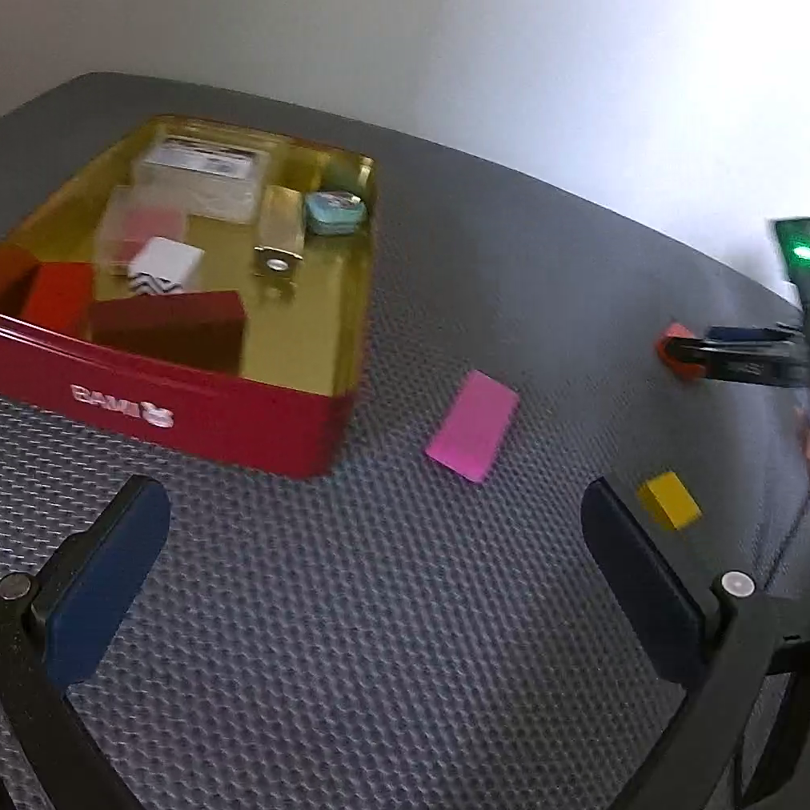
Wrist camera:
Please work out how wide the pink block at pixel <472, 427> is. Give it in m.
Maybe 0.031 m.

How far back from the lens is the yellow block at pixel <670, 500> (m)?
The camera is 0.224 m from the yellow block at pixel <670, 500>.

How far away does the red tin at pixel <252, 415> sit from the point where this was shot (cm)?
About 16.7 cm.

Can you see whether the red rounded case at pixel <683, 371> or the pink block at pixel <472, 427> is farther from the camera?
The red rounded case, by depth.

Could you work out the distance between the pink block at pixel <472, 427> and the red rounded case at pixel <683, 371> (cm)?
About 21.4 cm, straight-line.

